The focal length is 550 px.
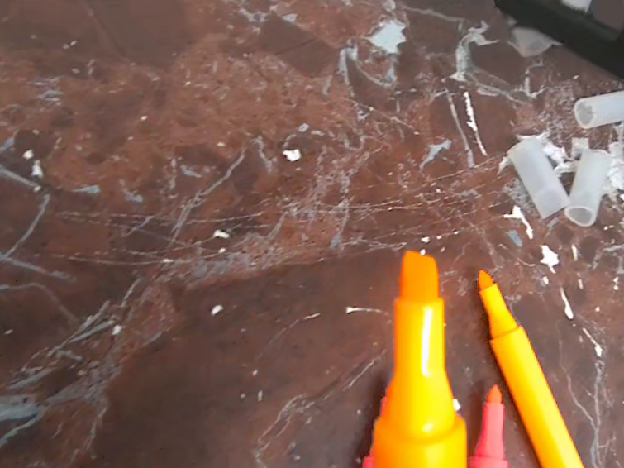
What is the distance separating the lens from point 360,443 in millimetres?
203

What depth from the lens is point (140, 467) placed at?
0.186 meters

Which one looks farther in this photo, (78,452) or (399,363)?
(78,452)

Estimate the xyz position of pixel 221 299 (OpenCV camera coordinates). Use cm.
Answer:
(-2.9, 2.1, 20.6)

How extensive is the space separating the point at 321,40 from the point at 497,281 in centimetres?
12.7

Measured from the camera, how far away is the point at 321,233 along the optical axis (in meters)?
0.223

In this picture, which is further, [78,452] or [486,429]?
[486,429]

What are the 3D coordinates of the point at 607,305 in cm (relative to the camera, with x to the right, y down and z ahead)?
(14.4, 3.3, 24.9)

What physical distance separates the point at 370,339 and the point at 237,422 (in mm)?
54

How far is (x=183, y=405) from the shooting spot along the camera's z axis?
194mm

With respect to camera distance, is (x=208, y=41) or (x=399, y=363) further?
(x=208, y=41)

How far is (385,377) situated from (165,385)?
3.01 inches

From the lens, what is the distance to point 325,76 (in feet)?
0.798

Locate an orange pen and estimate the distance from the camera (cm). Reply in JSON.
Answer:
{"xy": [420, 441], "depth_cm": 8.7}

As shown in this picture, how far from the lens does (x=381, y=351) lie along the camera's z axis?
21.5cm

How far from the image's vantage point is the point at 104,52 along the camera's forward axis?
0.221 metres

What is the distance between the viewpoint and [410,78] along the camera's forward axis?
0.838 feet

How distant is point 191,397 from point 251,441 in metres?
0.024
